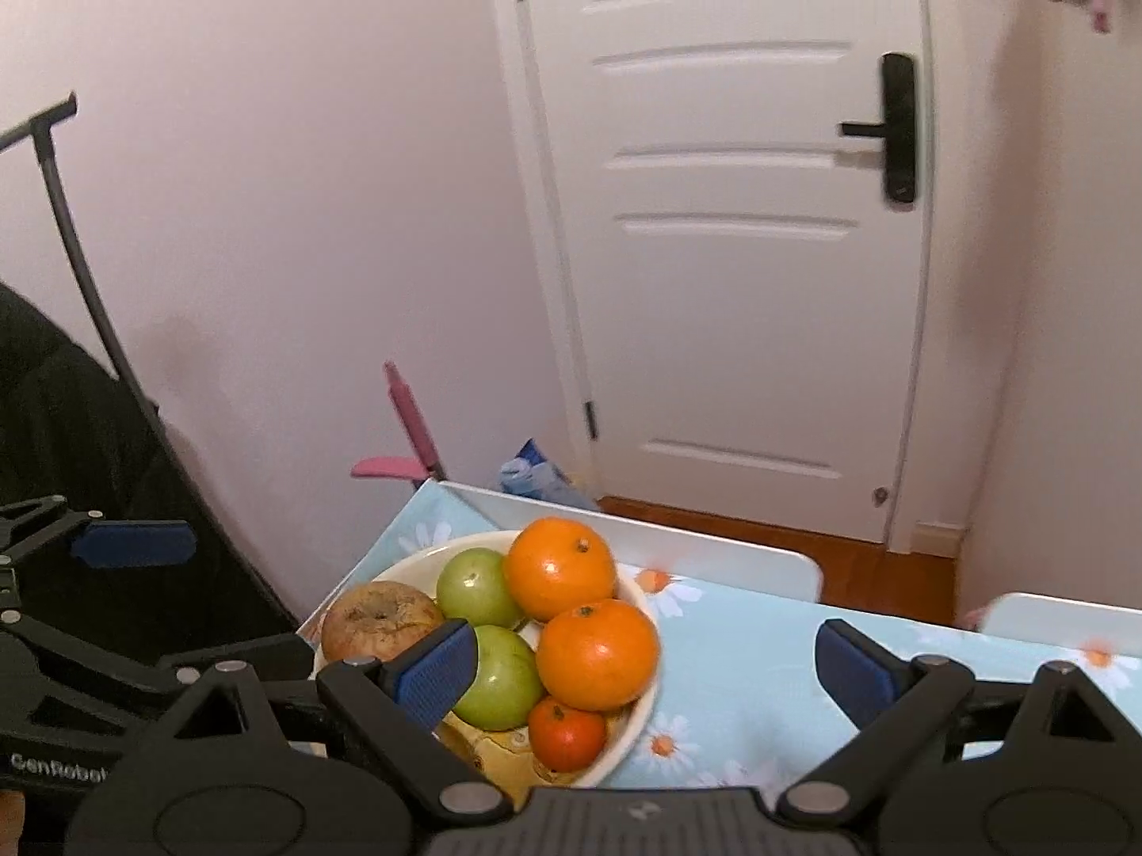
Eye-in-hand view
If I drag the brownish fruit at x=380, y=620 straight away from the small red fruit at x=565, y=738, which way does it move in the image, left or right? Left
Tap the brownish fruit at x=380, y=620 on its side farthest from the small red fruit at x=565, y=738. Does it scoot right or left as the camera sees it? Right
